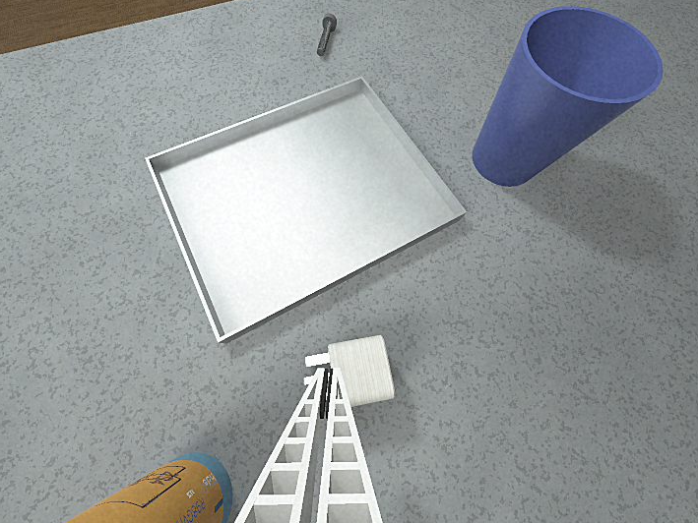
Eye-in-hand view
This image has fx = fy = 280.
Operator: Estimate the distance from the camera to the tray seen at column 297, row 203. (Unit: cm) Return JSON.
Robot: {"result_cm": 23.9}
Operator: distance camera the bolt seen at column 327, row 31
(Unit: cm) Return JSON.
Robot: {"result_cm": 30.0}
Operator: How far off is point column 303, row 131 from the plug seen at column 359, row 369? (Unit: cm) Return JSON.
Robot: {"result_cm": 21.6}
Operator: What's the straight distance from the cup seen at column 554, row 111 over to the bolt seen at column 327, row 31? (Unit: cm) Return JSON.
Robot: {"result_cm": 24.8}
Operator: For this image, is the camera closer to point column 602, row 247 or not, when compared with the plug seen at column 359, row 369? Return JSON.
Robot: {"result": false}
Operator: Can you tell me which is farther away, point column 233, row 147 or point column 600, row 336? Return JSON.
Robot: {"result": "point column 233, row 147"}
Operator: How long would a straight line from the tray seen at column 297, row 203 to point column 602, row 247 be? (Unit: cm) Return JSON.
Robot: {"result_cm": 25.9}
